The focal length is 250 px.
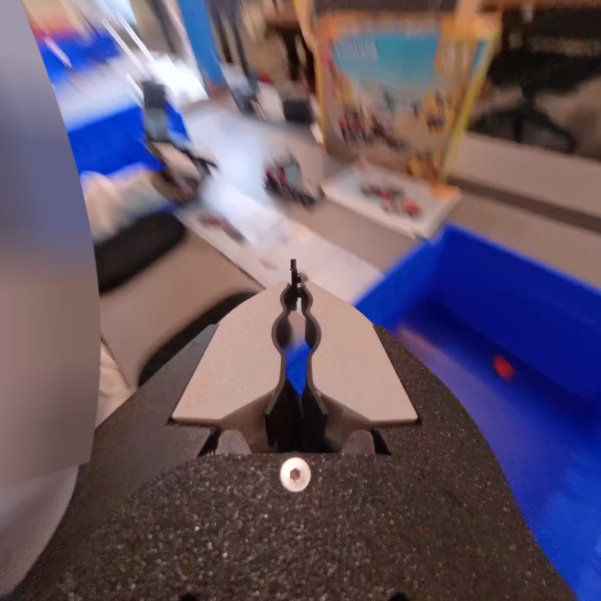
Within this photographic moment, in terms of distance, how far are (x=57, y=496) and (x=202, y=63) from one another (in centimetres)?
105.0

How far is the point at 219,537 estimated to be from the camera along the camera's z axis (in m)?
0.042

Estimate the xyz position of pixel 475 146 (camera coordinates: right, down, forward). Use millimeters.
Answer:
(353, -310, 509)

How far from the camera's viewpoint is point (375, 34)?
0.359m

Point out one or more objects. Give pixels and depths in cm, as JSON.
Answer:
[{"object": "blue bin", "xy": [487, 325], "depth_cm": 27.4}]

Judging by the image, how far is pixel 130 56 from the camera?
1160mm

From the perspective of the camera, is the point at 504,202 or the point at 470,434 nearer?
the point at 470,434

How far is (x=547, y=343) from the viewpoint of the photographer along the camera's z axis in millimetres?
235

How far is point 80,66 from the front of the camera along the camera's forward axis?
3.953ft

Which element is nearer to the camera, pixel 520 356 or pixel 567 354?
pixel 567 354

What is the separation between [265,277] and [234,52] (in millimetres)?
3849

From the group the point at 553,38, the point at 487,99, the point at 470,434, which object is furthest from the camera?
the point at 487,99

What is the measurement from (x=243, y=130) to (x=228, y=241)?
44.0 cm

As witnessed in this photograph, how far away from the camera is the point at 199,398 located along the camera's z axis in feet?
0.225

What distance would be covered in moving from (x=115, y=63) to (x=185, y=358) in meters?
1.859

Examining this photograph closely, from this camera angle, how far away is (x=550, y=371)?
0.808 ft

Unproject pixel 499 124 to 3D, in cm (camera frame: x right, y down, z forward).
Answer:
(140.5, -124.8, 178.4)

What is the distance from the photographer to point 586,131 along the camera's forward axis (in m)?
1.732
